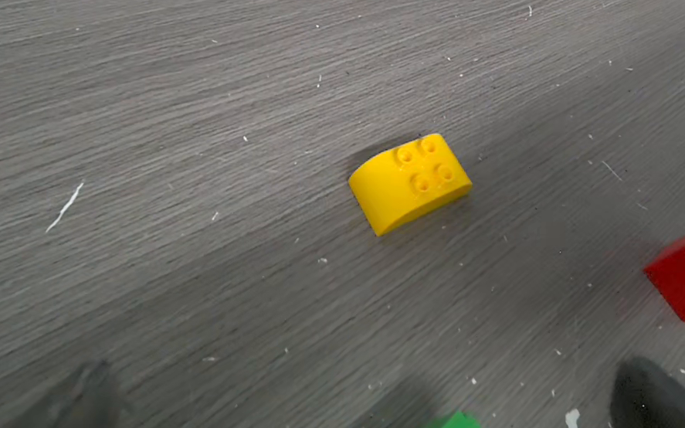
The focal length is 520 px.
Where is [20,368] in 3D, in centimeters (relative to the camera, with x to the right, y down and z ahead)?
(-11.4, 4.9, 20.2)

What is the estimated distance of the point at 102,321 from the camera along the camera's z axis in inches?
8.48

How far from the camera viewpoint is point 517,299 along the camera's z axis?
27.5cm

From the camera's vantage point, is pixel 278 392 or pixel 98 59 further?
pixel 98 59

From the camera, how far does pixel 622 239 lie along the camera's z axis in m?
0.31

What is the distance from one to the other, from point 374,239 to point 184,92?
0.12 m

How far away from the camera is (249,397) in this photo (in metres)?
0.22

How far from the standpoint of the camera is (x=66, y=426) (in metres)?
0.09

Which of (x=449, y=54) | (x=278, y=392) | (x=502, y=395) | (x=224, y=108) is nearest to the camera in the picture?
(x=278, y=392)

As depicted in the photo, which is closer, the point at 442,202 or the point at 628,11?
the point at 442,202

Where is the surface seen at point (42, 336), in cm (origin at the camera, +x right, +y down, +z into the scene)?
(-11.1, 4.0, 20.8)

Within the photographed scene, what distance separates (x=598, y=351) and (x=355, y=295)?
0.13 meters

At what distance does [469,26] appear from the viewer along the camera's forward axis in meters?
0.36

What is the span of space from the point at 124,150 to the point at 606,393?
0.835ft

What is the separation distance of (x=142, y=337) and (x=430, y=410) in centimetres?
12.2

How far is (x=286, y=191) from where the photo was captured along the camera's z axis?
262mm

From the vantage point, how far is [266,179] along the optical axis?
262 mm

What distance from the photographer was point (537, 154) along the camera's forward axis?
324 mm

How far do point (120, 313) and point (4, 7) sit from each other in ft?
0.55

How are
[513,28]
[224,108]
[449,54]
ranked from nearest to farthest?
[224,108] → [449,54] → [513,28]

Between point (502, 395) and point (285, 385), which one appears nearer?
point (285, 385)

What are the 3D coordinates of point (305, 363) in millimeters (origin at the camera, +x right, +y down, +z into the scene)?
(-15, 55, 232)

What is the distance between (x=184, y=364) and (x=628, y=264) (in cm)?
24.4
